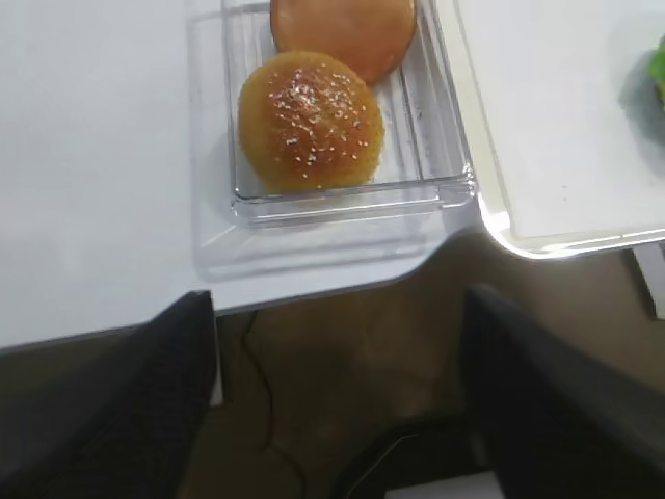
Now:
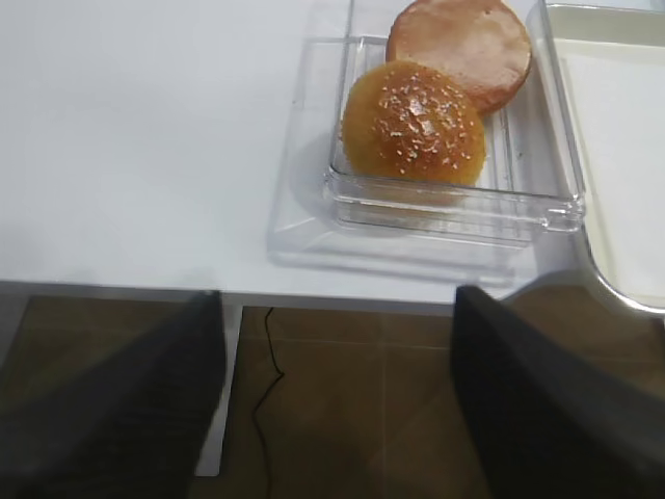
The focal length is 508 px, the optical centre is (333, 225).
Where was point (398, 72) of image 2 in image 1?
[281, 72]
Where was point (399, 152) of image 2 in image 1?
[298, 158]
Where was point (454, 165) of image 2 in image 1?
[353, 156]
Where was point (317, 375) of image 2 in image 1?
hidden
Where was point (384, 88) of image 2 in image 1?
[271, 95]
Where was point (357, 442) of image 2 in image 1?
[339, 344]
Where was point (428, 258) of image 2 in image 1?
[348, 242]
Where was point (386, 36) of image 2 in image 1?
[269, 0]
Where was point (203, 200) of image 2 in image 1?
[122, 230]
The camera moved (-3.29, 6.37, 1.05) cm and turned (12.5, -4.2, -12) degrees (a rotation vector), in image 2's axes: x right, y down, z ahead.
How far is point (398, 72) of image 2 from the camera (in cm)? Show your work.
In image 1: (281, 72)
Lens distortion: small
Without the rotation = (281, 72) rotated by (-12.5, 4.2, 12) degrees = (340, 183)
Shift in y = 183 - 72 = 111 px
Pixels from centre = 183 - 225 = -42 px
Depth = (focal length × move down - pixels from centre × move ahead) / shift = (508 × 6.37 - (-42) × 1.05) / 111 = (3235.96 - (-44.1)) / 111 = 3280.06 / 111 = 29.6 cm
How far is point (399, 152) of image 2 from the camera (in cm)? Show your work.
In image 1: (298, 158)
Lens distortion: small
Without the rotation = (298, 158) rotated by (-12.5, 4.2, 12) degrees = (338, 267)
Shift in y = 267 - 152 = 115 px
Pixels from centre = 267 - 225 = 42 px
Depth = (focal length × move down - pixels from centre × move ahead) / shift = (508 × 6.37 - 42 × 1.05) / 115 = (3235.96 - 44.1) / 115 = 3191.86 / 115 = 27.8 cm
